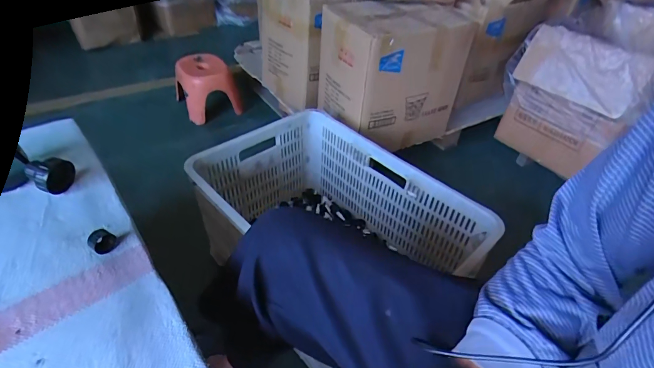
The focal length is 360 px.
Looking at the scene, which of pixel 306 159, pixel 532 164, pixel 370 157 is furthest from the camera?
pixel 532 164

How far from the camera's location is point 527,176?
4.856 ft

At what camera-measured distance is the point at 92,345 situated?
0.409 meters

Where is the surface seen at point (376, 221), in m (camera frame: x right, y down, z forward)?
(0.148, 0.110, 1.056)

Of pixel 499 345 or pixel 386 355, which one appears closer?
pixel 499 345

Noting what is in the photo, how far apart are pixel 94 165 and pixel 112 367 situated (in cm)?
41.3

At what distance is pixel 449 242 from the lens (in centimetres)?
87.5

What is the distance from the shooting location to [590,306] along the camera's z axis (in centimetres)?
35.1

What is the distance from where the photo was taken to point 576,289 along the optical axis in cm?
35.2

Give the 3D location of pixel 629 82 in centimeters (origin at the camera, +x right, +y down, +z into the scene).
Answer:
(79.9, -26.8, 94.0)

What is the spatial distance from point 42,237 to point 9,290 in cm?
9.2

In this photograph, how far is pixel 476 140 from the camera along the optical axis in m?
1.491

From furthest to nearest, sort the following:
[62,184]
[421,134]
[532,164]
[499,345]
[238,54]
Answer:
[238,54], [532,164], [421,134], [62,184], [499,345]

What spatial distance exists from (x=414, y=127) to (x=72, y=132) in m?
0.995

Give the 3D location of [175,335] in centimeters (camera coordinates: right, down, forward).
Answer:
(-18.1, 18.0, 42.4)

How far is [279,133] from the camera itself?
3.463 feet

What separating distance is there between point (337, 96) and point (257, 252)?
89.8 centimetres

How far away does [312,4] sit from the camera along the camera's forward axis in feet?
4.422

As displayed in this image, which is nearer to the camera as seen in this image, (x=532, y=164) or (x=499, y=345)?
(x=499, y=345)

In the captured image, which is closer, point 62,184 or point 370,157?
point 62,184

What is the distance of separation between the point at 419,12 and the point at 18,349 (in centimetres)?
130.8

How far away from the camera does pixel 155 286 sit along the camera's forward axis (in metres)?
0.473

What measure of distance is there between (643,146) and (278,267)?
0.391m
